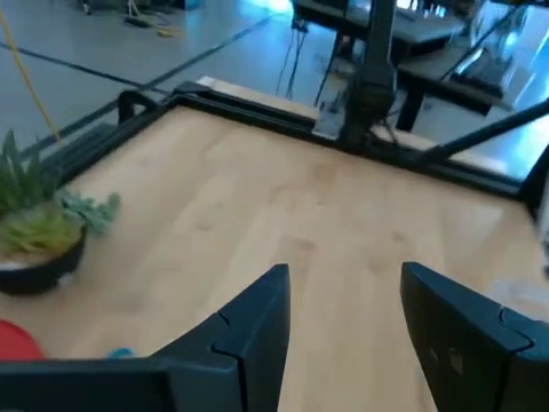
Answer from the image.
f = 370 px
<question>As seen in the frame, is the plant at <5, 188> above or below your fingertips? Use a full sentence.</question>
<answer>In the frame, the plant at <5, 188> is above the fingertips.</answer>
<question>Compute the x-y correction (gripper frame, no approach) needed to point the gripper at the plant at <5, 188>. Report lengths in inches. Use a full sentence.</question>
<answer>It's 11.2 inches to the left and 1.5 inches down in the gripper's frame.</answer>
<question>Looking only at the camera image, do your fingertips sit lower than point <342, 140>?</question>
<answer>Yes.</answer>
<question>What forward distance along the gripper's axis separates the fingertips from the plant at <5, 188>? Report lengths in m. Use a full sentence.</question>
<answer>The approach-axis offset between the TCP and the plant at <5, 188> is 0.220 metres.</answer>
